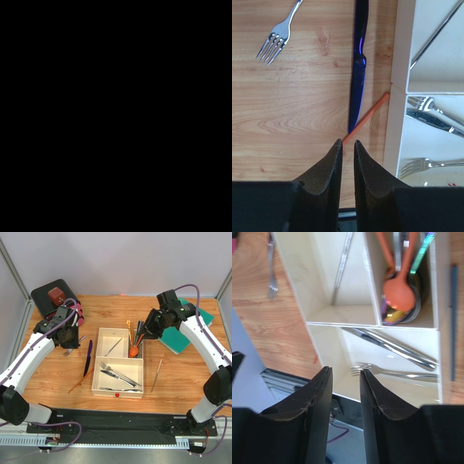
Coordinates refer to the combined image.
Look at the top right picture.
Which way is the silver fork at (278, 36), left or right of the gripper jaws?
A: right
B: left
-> B
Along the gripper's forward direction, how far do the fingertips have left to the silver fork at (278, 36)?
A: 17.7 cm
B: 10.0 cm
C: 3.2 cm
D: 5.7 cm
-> A
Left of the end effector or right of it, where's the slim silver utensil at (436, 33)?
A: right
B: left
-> A
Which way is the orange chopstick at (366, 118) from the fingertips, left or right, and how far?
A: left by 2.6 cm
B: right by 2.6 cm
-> B
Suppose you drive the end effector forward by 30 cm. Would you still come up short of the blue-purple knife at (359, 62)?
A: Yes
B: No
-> B
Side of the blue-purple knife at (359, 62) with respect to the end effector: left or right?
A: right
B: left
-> A
